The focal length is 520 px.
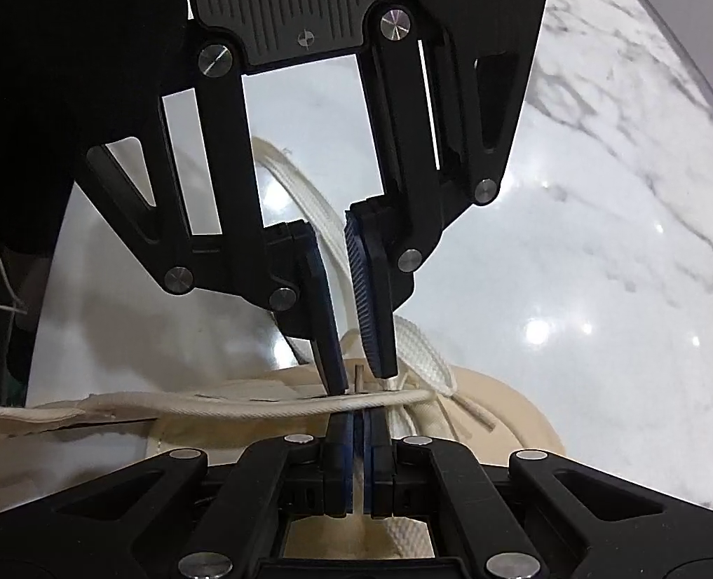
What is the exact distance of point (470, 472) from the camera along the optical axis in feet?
0.29

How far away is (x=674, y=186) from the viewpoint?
372 mm

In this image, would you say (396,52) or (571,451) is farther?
(571,451)

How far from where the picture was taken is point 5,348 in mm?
469

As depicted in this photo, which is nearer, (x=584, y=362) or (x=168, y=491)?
(x=168, y=491)

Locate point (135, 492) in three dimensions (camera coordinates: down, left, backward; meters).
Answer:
(0.035, 0.038, -0.081)

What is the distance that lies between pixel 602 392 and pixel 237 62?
0.26m

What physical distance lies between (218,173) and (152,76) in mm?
26

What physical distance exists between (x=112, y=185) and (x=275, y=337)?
15.0cm

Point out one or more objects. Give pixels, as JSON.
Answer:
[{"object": "white lace", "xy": [426, 359]}]

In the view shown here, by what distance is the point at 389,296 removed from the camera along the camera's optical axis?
0.14m

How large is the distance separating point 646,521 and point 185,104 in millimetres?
320

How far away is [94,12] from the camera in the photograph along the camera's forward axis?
0.08 meters

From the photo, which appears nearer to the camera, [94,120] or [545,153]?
[94,120]

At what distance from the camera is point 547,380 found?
0.26 m

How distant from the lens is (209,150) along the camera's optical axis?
106 millimetres

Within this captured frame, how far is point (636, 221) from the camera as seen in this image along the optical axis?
0.34 meters

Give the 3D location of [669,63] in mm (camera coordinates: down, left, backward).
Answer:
(-262, -362, -489)
